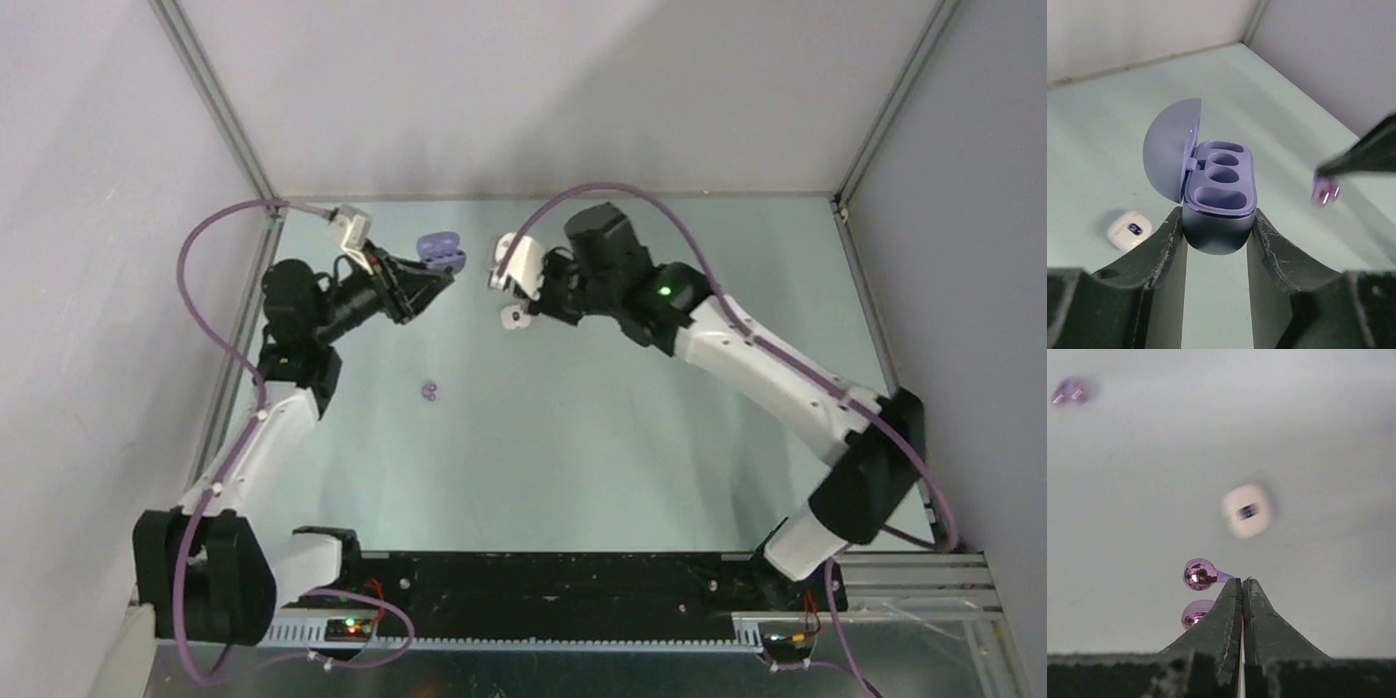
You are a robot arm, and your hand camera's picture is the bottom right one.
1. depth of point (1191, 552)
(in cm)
About 40.0 centimetres
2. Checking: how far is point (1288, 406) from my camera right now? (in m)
About 0.461 metres
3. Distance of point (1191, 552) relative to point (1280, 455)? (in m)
About 0.154 metres
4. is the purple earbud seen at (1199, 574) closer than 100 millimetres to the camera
No
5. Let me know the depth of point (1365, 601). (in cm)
About 47.8 centimetres
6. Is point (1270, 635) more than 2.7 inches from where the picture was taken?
Yes
